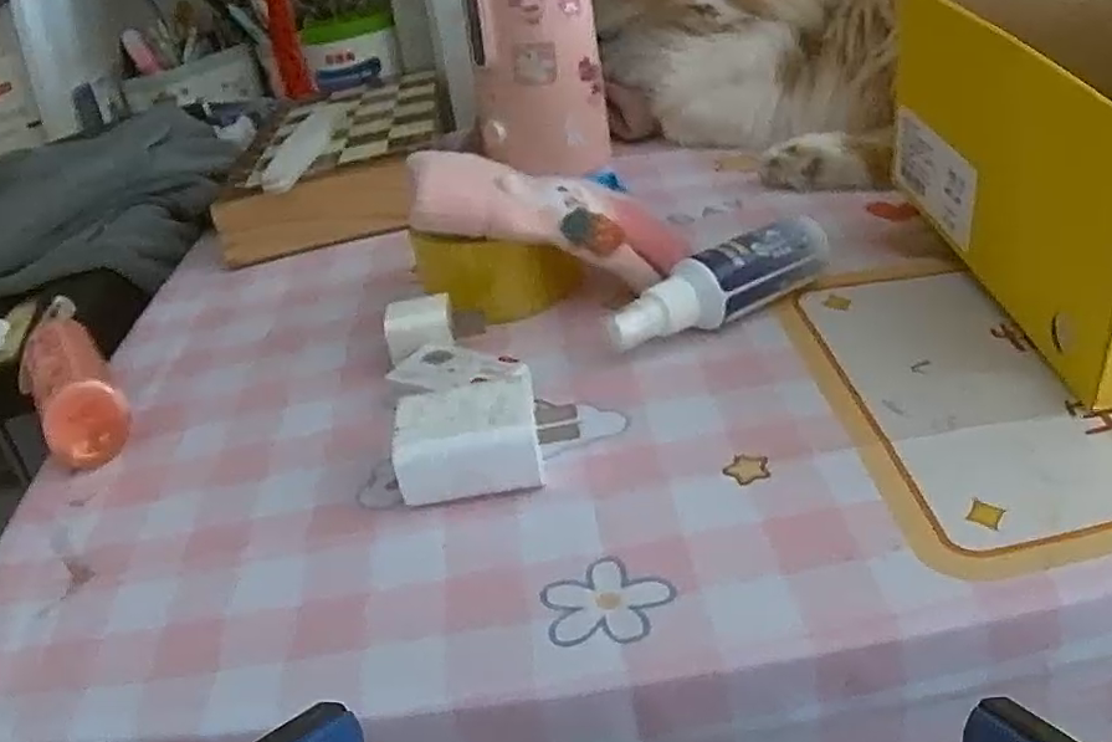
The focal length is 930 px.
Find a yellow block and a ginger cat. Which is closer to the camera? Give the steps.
Yellow block: at (487, 281), depth ≈ 41.7 cm
Ginger cat: at (749, 39), depth ≈ 58.1 cm
Comparison: 41.7 < 58.1
Closer to the camera: yellow block
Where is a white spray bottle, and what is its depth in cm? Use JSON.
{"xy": [726, 281], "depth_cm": 38.7}
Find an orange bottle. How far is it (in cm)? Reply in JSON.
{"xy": [73, 385], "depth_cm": 34.8}
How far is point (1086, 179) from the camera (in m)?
0.304
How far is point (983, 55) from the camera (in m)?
0.354
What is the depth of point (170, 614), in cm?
29.0
